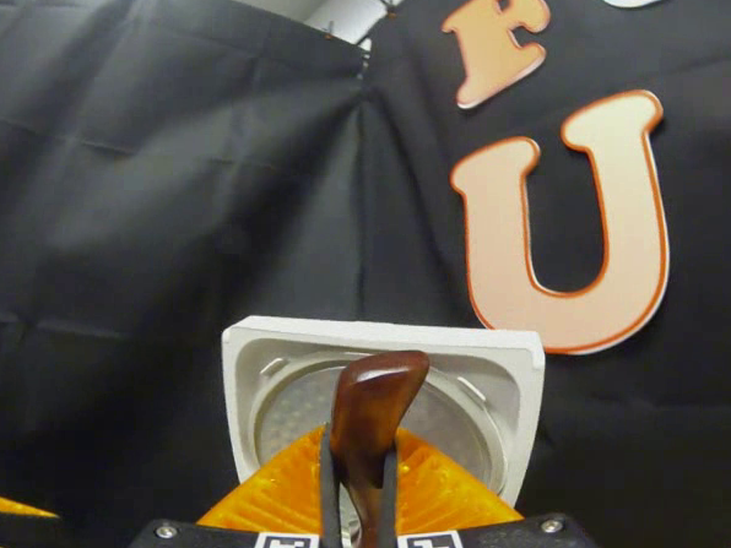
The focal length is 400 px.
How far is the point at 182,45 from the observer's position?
1.853ft

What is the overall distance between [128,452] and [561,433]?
0.696m

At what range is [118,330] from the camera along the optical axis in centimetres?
54.5

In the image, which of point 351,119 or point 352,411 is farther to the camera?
point 351,119

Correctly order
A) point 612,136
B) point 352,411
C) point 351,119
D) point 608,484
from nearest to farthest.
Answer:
point 352,411 < point 608,484 < point 612,136 < point 351,119

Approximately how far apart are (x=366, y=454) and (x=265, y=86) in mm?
791

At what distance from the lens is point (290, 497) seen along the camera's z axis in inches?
3.25

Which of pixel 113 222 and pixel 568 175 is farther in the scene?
pixel 113 222

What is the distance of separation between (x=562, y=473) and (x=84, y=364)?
699mm

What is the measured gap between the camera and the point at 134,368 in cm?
56.3

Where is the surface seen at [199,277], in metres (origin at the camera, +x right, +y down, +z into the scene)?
(-0.281, 0.010, 0.623)

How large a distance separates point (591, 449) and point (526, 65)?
0.570m

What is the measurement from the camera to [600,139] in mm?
365

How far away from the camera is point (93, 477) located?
513 mm

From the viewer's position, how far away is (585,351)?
369mm

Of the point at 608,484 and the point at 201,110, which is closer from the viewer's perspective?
the point at 608,484

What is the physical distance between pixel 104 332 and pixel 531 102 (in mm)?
755

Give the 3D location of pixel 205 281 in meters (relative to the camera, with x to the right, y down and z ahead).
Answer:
(-0.272, 0.017, 0.631)

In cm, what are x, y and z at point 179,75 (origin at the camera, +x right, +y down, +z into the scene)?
(-34.2, -41.2, 57.8)

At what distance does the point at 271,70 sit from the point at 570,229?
2.203ft

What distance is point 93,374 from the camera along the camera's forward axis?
1.705ft

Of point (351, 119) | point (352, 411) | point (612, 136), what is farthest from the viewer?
point (351, 119)

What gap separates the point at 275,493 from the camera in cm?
8.4
